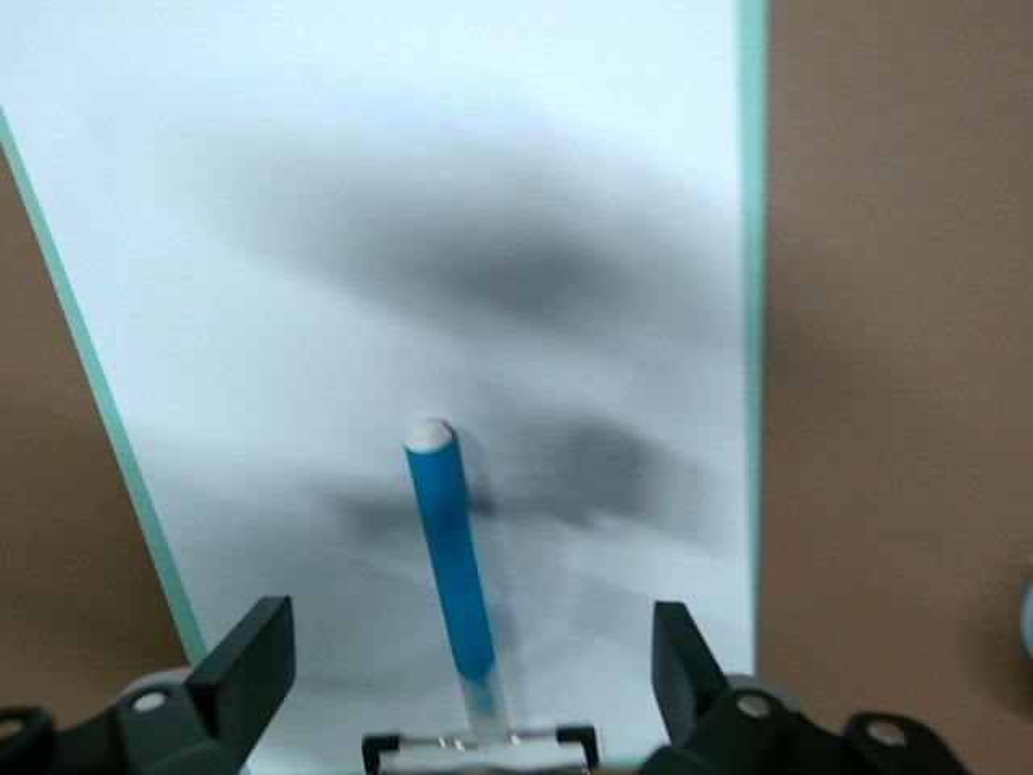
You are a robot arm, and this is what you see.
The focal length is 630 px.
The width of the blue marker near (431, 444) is 1.5 cm.
